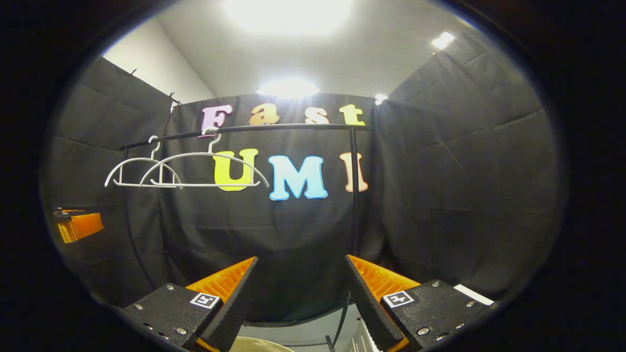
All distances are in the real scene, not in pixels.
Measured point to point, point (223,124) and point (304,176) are 0.768 meters apart.
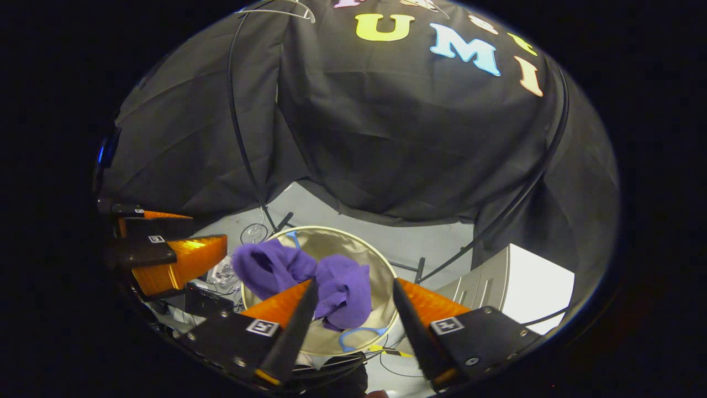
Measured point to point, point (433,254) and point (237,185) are 1.286 meters apart.
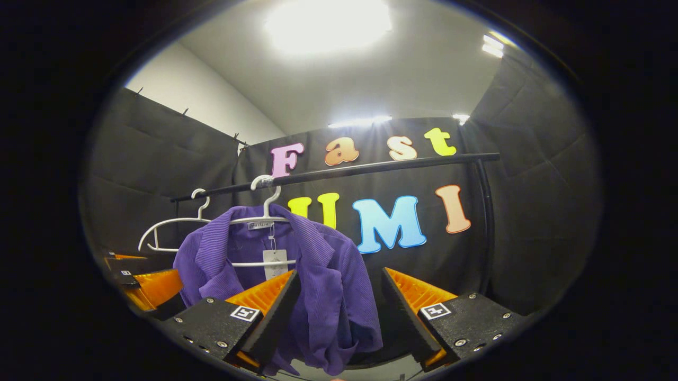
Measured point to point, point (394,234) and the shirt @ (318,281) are 0.569 meters apart.
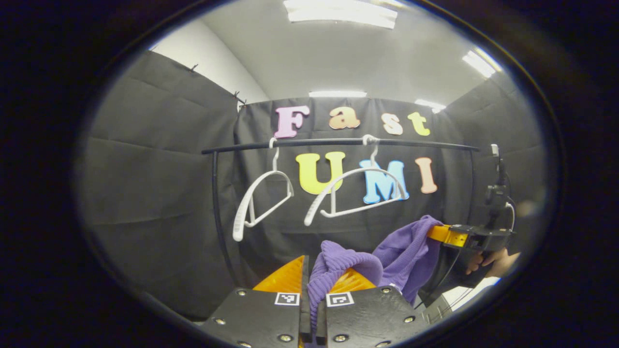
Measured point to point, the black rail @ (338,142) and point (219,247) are 1.135 meters apart.
